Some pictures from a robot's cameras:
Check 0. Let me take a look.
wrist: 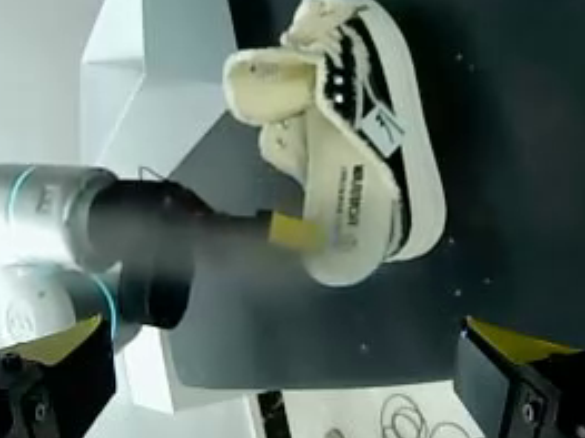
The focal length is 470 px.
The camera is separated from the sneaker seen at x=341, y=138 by 35.0 cm.
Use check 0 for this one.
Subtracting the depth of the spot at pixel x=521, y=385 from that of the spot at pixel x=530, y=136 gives 21.8 cm.
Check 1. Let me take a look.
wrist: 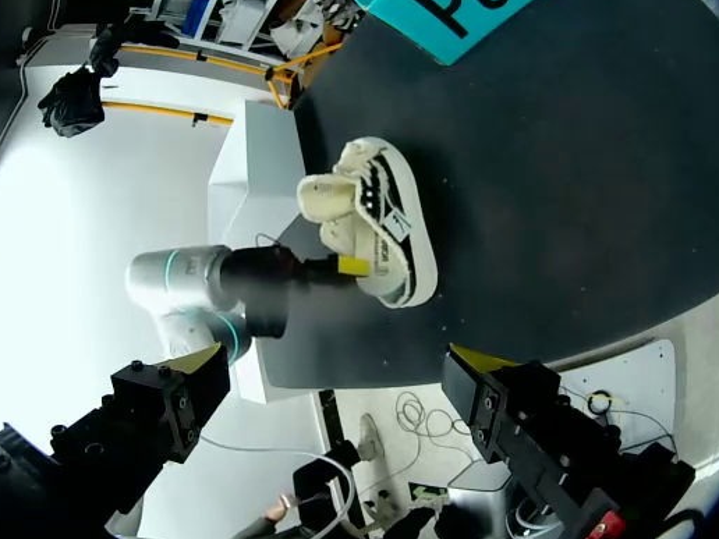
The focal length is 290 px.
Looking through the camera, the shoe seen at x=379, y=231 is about 33.3 cm away.
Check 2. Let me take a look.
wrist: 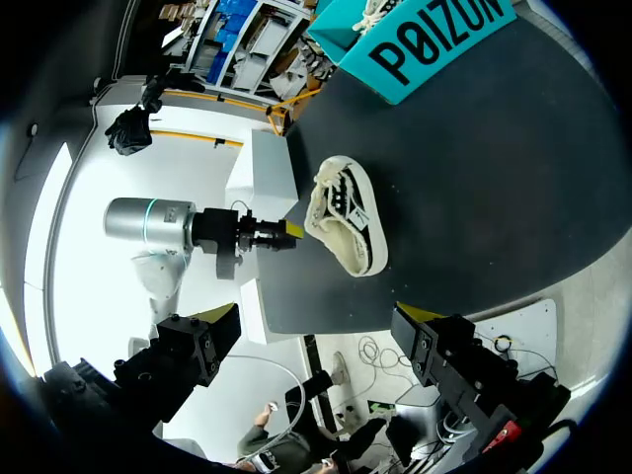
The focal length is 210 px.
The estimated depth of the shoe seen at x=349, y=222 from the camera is 33.6 cm.
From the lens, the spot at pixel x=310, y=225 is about 38.4 cm away.
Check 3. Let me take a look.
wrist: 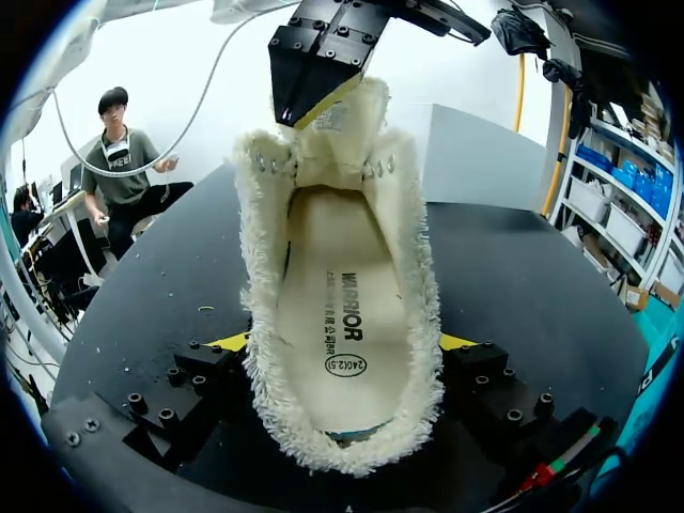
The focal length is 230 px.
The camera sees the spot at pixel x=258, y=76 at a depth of 96.8 cm.
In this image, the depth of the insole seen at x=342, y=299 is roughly 12.2 cm.
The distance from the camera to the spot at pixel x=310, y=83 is 7.8 cm.
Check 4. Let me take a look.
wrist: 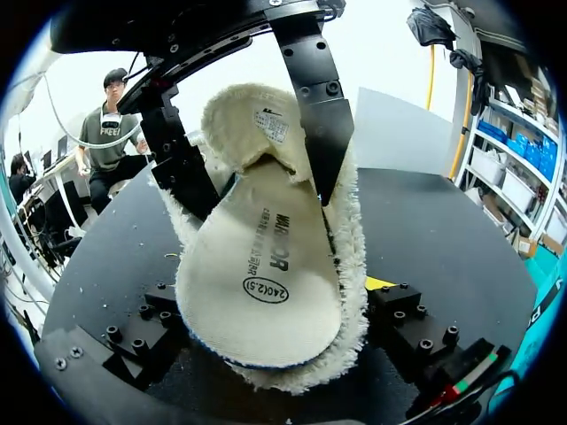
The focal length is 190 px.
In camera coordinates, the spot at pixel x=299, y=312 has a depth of 6.0 cm.
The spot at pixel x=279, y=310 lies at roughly 6.0 cm from the camera.
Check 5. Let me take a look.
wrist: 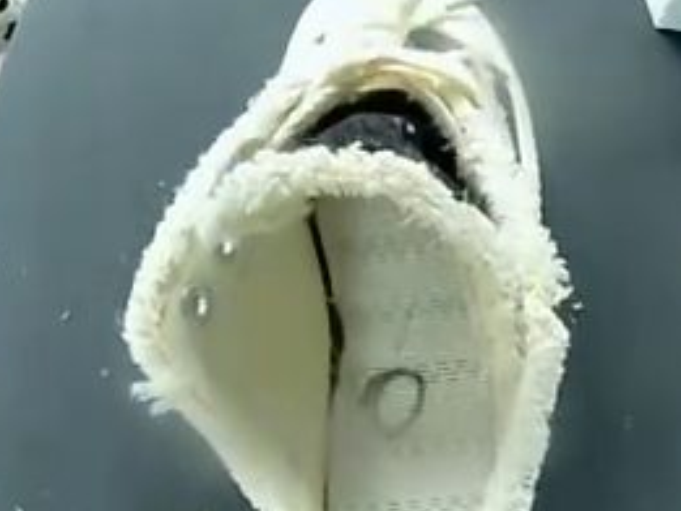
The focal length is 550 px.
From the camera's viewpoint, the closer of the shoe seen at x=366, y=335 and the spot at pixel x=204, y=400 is the spot at pixel x=204, y=400.
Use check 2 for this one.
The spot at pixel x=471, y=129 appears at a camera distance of 22.2 cm.
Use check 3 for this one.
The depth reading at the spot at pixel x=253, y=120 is 114.6 cm.
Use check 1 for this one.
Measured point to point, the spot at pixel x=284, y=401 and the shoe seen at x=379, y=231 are 164.7 cm apart.
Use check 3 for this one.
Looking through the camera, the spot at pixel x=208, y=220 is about 23.6 cm away.
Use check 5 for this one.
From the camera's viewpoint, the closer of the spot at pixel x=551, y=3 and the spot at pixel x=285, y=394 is the spot at pixel x=285, y=394.
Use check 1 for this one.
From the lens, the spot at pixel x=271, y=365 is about 77.3 cm away.
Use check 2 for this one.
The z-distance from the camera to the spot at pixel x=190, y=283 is 139.1 cm.
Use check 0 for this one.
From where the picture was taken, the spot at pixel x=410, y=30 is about 38.0 cm away.
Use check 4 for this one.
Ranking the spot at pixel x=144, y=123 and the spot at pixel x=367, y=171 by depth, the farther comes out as the spot at pixel x=367, y=171.
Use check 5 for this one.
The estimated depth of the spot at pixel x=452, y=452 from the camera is 18.1 cm.
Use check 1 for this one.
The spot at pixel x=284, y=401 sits 165.1 cm from the camera.
